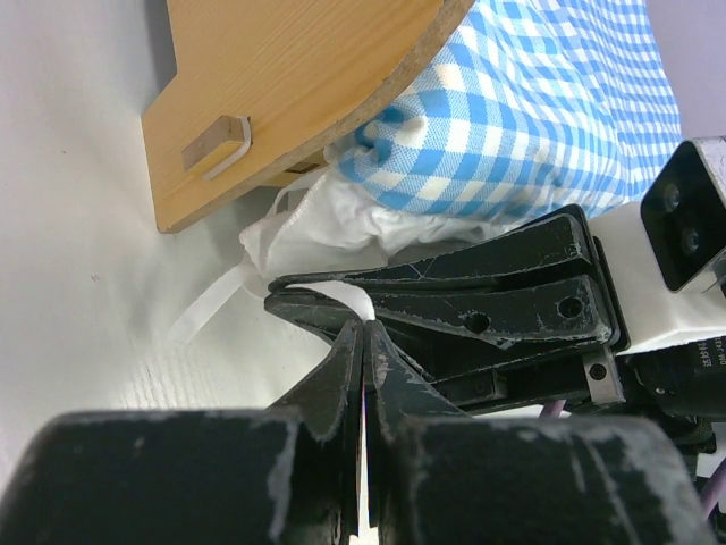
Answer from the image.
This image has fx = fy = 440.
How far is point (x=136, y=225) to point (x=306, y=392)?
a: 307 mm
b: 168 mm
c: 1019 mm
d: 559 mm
b
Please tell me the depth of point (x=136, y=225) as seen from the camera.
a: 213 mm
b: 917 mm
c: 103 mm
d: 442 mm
a
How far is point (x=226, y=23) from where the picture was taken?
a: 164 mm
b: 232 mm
a
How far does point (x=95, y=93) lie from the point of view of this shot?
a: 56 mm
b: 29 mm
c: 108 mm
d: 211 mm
d
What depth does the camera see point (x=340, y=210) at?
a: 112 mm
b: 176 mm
b
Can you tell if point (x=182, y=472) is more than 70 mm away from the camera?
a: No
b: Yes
a
